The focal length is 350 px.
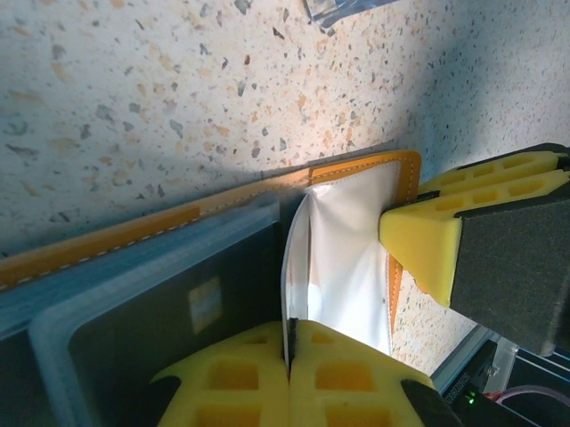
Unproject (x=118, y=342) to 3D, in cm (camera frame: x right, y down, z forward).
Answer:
(-3.2, 2.5, 6.7)

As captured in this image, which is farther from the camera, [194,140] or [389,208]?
[389,208]

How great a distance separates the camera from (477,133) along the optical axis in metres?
0.202

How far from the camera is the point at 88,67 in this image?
0.205 feet

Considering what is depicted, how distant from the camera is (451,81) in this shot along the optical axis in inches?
6.36

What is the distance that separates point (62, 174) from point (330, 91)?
7.7 centimetres

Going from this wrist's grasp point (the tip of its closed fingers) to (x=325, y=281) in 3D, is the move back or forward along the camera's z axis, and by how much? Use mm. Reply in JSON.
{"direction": "forward", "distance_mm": 32}

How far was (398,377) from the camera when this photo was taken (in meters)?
0.062

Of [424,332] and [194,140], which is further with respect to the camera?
[424,332]

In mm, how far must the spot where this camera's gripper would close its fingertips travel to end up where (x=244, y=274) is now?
21

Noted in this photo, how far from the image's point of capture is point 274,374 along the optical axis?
0.064 metres

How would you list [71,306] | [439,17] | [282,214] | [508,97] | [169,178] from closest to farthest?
[71,306] < [169,178] < [282,214] < [439,17] < [508,97]

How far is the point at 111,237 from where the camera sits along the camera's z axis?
0.239 feet

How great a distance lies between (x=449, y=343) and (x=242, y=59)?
28.8cm

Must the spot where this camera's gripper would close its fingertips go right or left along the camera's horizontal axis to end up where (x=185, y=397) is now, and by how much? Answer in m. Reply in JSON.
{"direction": "left", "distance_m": 0.018}

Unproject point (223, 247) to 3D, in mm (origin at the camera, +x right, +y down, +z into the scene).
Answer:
(-15, 9, 87)

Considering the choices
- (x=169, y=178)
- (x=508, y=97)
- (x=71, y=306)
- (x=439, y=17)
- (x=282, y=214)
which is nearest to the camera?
(x=71, y=306)

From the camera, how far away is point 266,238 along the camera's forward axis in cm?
10.1

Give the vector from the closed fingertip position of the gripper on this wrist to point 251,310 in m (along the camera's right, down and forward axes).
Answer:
(-0.011, -0.006, 0.007)

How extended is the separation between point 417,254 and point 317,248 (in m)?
0.039

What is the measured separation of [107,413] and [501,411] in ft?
1.172

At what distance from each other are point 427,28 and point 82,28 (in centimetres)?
12.5

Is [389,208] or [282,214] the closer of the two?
[282,214]

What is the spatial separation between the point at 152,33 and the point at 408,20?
3.86 inches

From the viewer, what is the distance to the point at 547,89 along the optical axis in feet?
0.916

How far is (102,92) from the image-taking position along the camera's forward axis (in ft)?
0.215

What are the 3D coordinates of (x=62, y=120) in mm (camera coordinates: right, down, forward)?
(-40, -17, 62)
